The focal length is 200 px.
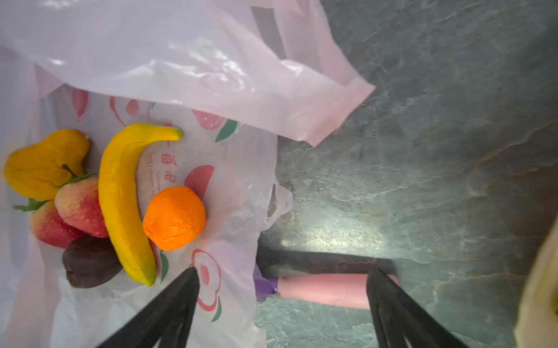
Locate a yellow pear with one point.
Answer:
[39,168]

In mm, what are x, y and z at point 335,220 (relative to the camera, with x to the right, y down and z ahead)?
(52, 44, 181)

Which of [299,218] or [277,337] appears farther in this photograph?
[277,337]

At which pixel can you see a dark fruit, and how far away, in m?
(87, 262), 0.226 m

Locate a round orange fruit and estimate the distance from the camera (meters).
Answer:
(174, 218), 0.196 meters

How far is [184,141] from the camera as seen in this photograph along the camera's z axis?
8.42 inches

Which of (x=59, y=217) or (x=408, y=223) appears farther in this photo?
(x=59, y=217)

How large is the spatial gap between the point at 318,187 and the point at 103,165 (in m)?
0.239

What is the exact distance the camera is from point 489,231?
0.495ft

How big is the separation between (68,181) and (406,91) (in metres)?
0.360

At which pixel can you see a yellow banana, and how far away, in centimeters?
[121, 204], 22.7 centimeters

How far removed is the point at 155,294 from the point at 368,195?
288 millimetres

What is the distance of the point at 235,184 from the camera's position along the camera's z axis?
20.3 cm

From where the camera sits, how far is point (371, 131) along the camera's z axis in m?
0.163

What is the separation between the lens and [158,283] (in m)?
0.254

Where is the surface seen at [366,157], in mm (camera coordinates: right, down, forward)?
(73, -9, 167)

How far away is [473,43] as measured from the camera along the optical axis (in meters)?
0.138

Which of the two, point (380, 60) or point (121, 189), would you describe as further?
point (121, 189)

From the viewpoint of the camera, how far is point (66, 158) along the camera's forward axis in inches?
9.35

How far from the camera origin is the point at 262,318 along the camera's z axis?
21.6cm

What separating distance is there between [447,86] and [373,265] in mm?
148
